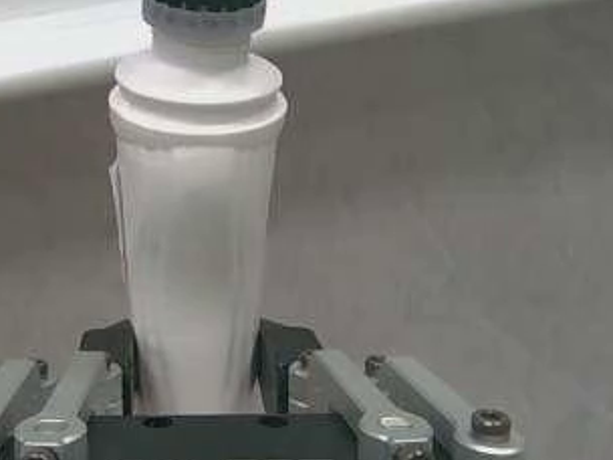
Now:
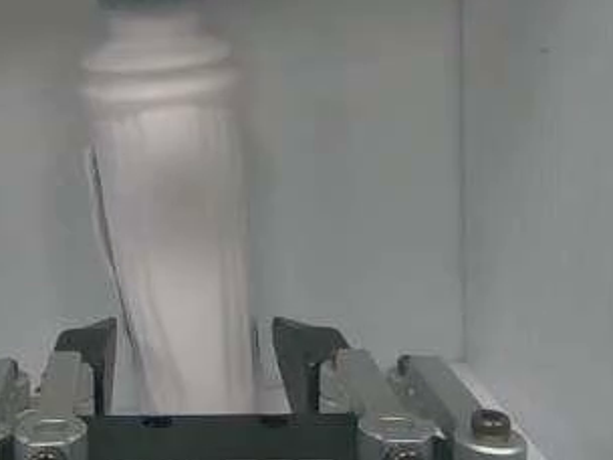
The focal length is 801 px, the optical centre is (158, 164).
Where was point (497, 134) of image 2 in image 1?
out of view
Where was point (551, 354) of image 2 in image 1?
out of view
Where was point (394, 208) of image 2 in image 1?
out of view
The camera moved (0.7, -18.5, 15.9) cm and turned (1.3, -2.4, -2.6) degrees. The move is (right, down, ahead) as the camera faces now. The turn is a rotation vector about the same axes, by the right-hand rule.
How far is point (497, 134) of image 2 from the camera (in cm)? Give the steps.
Match in image 1: out of view, so can't triangulate
Estimated depth ≈ 22.0 cm
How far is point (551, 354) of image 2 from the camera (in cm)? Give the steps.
Match in image 1: out of view, so can't triangulate
Estimated depth ≈ 20.3 cm
